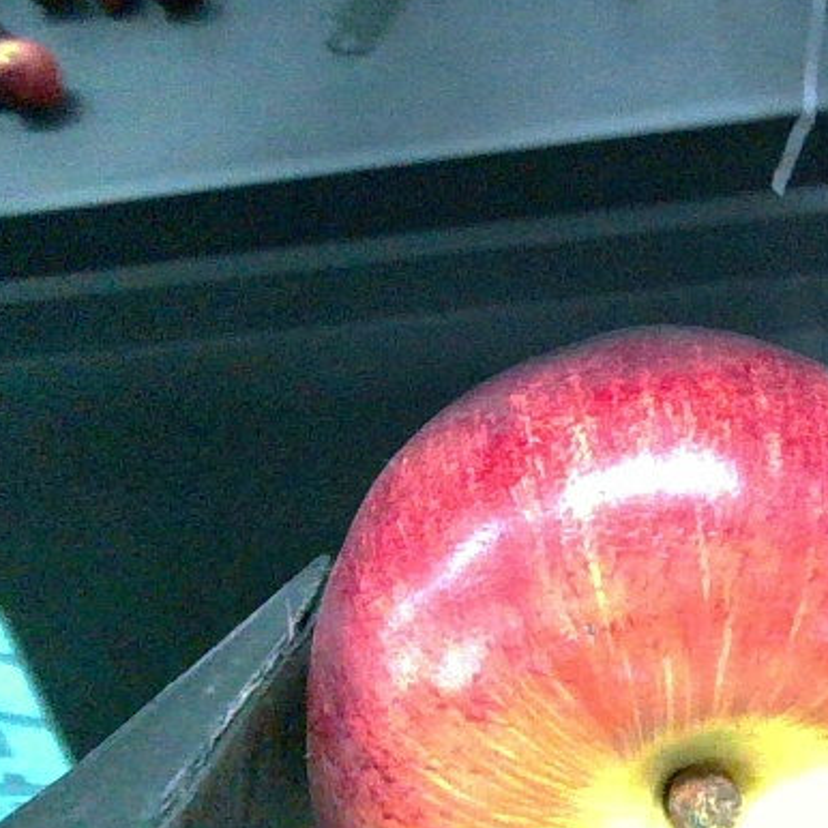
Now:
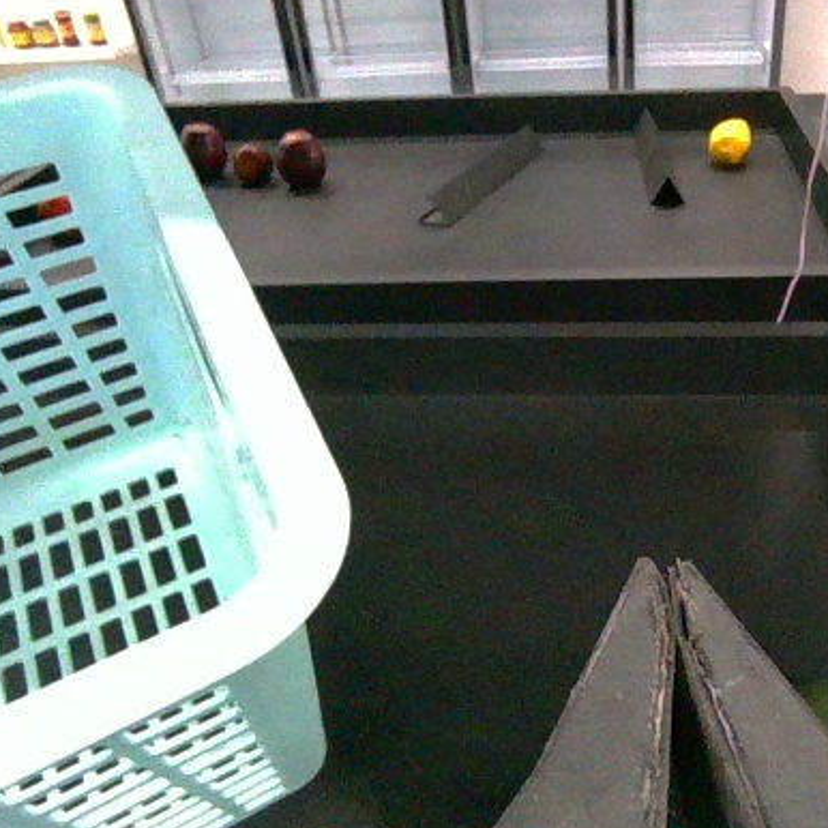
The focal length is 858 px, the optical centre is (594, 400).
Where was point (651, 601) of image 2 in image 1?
on the gripper
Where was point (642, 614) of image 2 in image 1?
on the gripper
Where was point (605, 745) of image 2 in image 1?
on the gripper
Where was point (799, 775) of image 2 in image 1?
on the gripper
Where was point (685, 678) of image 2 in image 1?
on the gripper
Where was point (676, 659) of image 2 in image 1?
on the gripper
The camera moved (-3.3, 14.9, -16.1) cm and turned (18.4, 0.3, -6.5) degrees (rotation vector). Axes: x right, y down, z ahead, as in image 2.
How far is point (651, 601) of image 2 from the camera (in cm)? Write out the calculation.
Same point in image 1: it moves with the camera, so can't triangulate
Depth by eye ~ 8.8 cm
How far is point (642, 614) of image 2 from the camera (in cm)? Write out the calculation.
Same point in image 1: it moves with the camera, so can't triangulate
Depth by eye ~ 8.6 cm
